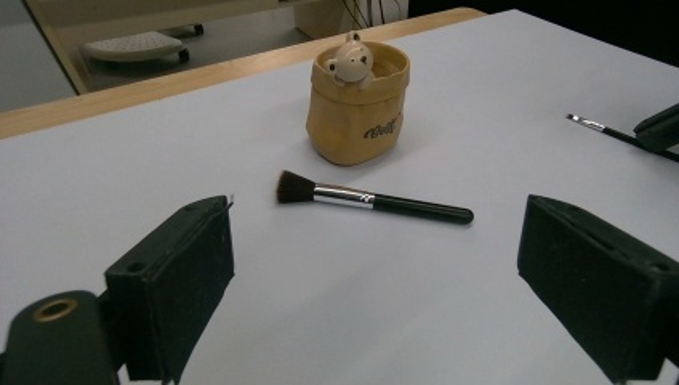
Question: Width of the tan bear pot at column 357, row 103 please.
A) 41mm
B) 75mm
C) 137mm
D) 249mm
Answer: B) 75mm

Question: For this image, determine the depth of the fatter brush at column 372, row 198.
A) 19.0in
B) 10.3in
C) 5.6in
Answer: B) 10.3in

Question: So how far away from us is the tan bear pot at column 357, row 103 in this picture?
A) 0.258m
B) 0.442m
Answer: A) 0.258m

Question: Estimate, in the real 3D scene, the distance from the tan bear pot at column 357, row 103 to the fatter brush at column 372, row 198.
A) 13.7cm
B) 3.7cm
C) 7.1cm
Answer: C) 7.1cm

